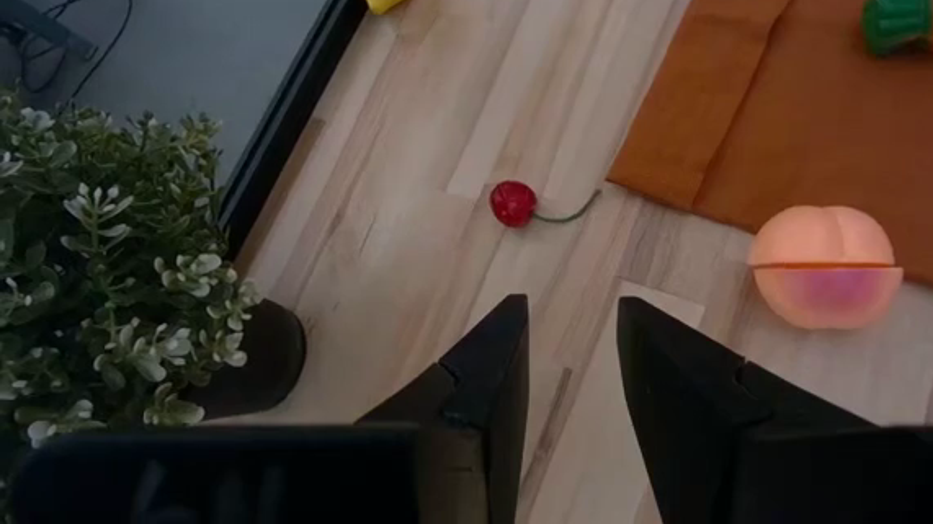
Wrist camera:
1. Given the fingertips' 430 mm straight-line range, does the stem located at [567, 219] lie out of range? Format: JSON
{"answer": false}
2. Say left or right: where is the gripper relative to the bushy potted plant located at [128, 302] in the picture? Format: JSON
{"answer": "right"}
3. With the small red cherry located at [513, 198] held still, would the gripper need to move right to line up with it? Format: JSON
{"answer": false}
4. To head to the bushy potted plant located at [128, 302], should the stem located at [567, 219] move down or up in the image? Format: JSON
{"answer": "down"}
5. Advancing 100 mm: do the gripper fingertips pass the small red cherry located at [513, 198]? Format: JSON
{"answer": false}
